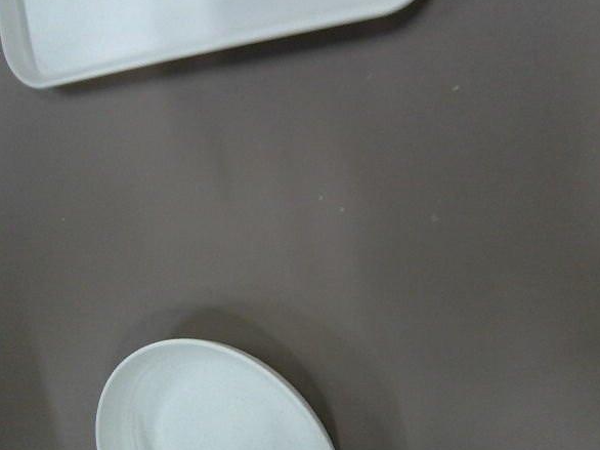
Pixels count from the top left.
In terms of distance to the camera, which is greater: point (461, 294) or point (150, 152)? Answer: point (150, 152)
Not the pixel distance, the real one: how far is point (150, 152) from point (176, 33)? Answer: around 3.2 inches
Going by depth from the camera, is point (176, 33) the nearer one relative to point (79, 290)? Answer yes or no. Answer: yes
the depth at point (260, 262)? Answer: around 12.5 inches
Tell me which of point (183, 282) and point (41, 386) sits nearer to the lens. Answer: point (183, 282)
